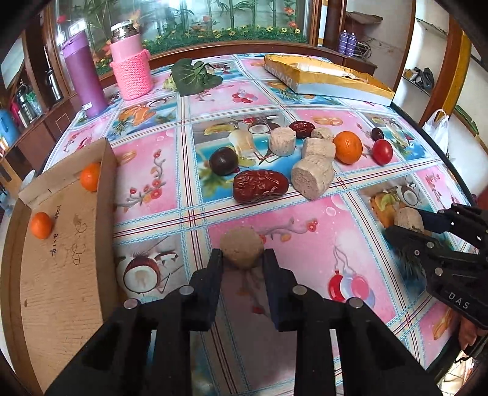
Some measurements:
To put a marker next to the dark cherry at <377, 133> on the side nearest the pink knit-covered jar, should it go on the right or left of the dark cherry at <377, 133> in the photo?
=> left
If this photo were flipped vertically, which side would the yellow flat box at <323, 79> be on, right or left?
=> right
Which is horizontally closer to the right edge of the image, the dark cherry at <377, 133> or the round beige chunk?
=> the dark cherry
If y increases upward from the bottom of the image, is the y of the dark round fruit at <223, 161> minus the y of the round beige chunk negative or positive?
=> positive
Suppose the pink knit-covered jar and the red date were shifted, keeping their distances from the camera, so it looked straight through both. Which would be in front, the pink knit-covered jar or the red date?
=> the red date
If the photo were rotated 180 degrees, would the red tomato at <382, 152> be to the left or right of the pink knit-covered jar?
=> left
